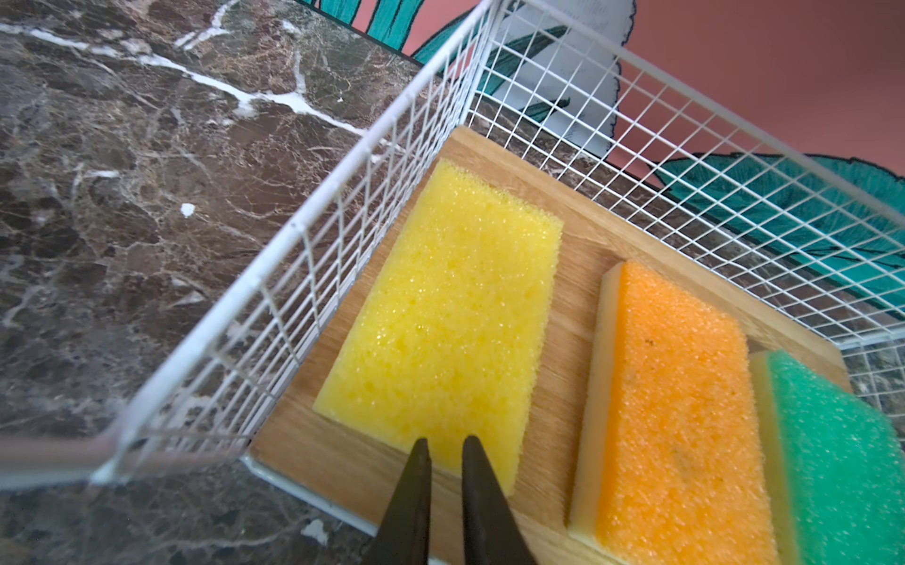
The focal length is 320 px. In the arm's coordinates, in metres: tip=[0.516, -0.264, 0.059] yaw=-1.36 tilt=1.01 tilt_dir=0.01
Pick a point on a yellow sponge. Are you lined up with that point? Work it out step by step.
Yellow sponge: at (435, 367)
Where the gripper would land if it went straight down: (409, 458)
Offset right in the picture ≈ 0.002 m
Offset up in the picture ≈ 0.027 m
Picture right, in the arm's axes = (cos(yaw), sin(yaw)) = (cos(-1.36), sin(-1.36)) = (0.209, -0.978)
Picture up, in the arm's axes = (-sin(yaw), cos(yaw)) = (0.978, 0.209)
Move = offset right · picture right + offset up · picture up = 0.002 · (0.209, -0.978) + 0.027 · (0.978, 0.209) = (0.027, 0.004) m
Goal = tip + move = (0.516, -0.264) + (0.027, 0.004) = (0.543, -0.260) m
Distance to move = √(0.027² + 0.004²) = 0.027 m
Lined up (within 0.02 m)? 0.027 ≥ 0.02, so no
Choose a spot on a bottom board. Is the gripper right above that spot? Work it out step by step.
Bottom board: at (325, 456)
Where the gripper would land if it went straight down: (409, 458)
Offset right in the picture ≈ -0.033 m
Offset up in the picture ≈ 0.001 m
Picture right, in the arm's axes = (cos(yaw), sin(yaw)) = (cos(-1.36), sin(-1.36)) = (0.209, -0.978)
Picture up, in the arm's axes = (-sin(yaw), cos(yaw)) = (0.978, 0.209)
Move = offset right · picture right + offset up · picture up = -0.033 · (0.209, -0.978) + 0.001 · (0.978, 0.209) = (-0.006, 0.032) m
Goal = tip + move = (0.516, -0.264) + (-0.006, 0.032) = (0.510, -0.232) m
Distance to move = √((-0.006)² + 0.032²) = 0.033 m
Lined up (within 0.02 m)? 0.033 ≥ 0.02, so no
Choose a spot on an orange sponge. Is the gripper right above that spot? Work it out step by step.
Orange sponge: at (670, 501)
Where the gripper would land if it went straight down: (409, 458)
Offset right in the picture ≈ 0.090 m
Offset up in the picture ≈ -0.013 m
Picture right, in the arm's axes = (cos(yaw), sin(yaw)) = (cos(-1.36), sin(-1.36)) = (0.209, -0.978)
Picture up, in the arm's axes = (-sin(yaw), cos(yaw)) = (0.978, 0.209)
Move = offset right · picture right + offset up · picture up = 0.090 · (0.209, -0.978) + (-0.013) · (0.978, 0.209) = (0.006, -0.091) m
Goal = tip + move = (0.516, -0.264) + (0.006, -0.091) = (0.522, -0.355) m
Distance to move = √(0.006² + (-0.091)²) = 0.091 m
Lined up (within 0.02 m)? 0.091 ≥ 0.02, so no
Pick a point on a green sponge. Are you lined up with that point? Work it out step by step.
Green sponge: at (812, 436)
Where the gripper would land if it went straight down: (409, 458)
Offset right in the picture ≈ 0.182 m
Offset up in the picture ≈ 0.007 m
Picture right, in the arm's axes = (cos(yaw), sin(yaw)) = (cos(-1.36), sin(-1.36)) = (0.209, -0.978)
Picture up, in the arm's axes = (-sin(yaw), cos(yaw)) = (0.978, 0.209)
Move = offset right · picture right + offset up · picture up = 0.182 · (0.209, -0.978) + 0.007 · (0.978, 0.209) = (0.045, -0.177) m
Goal = tip + move = (0.516, -0.264) + (0.045, -0.177) = (0.561, -0.441) m
Distance to move = √(0.045² + (-0.177)²) = 0.183 m
Lined up (within 0.02 m)? 0.183 ≥ 0.02, so no
